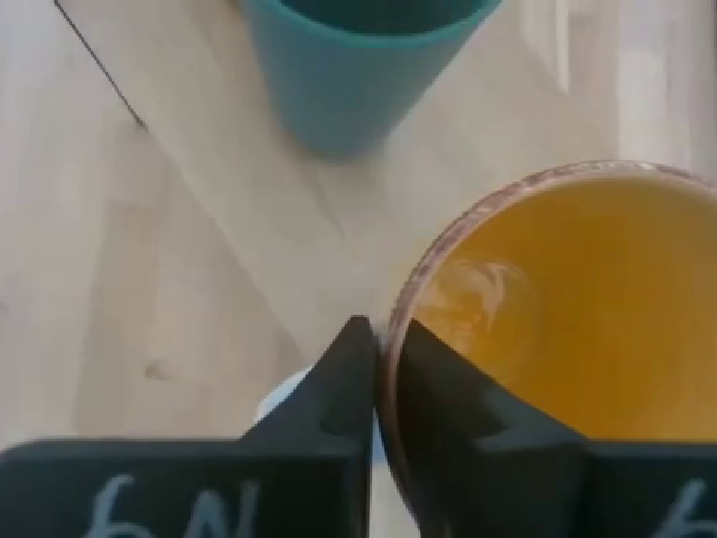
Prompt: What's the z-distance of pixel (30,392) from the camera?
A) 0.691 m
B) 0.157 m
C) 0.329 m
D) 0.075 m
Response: C

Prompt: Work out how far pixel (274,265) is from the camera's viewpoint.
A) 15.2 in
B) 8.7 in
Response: B

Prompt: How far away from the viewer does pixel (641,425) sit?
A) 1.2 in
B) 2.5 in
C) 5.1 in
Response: C

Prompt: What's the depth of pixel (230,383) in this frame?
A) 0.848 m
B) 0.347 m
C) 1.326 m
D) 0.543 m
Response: B

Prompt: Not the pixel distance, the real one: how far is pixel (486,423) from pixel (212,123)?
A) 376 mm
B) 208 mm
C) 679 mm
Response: B

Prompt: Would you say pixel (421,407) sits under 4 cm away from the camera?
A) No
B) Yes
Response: A

